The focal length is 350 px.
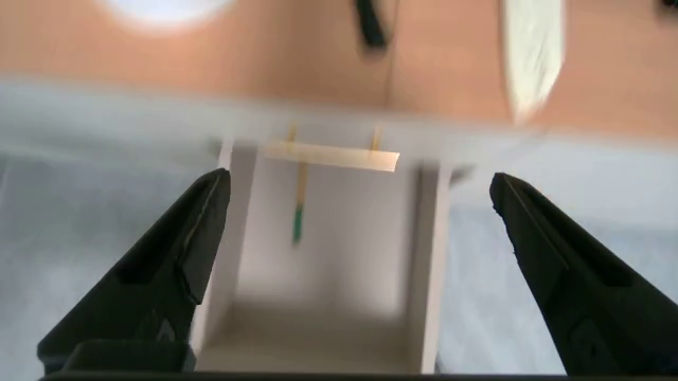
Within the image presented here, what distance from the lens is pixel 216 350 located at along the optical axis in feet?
1.753

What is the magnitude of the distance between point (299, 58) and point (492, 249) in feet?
2.743

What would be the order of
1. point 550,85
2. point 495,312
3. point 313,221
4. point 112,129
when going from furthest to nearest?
1. point 495,312
2. point 313,221
3. point 112,129
4. point 550,85

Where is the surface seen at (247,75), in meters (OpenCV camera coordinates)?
(-0.063, -0.077, 0.240)

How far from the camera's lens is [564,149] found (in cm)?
30.5

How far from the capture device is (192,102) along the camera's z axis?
0.802 ft

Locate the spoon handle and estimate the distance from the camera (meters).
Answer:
[369, 23], 0.239 meters

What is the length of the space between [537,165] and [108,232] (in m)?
1.049

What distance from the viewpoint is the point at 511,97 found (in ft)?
0.771

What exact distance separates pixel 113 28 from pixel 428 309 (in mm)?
448

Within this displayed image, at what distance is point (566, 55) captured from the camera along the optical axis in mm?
245

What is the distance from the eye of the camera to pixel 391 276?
0.600 m

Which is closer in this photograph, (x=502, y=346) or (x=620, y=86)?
(x=620, y=86)

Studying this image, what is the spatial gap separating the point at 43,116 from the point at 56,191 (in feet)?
2.722

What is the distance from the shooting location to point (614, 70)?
0.244 meters

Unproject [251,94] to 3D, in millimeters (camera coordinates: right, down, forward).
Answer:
(-59, -64, 237)

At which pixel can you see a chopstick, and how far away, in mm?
(300, 201), 603 mm

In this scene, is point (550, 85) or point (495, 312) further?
point (495, 312)

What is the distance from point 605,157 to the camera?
31.7 centimetres
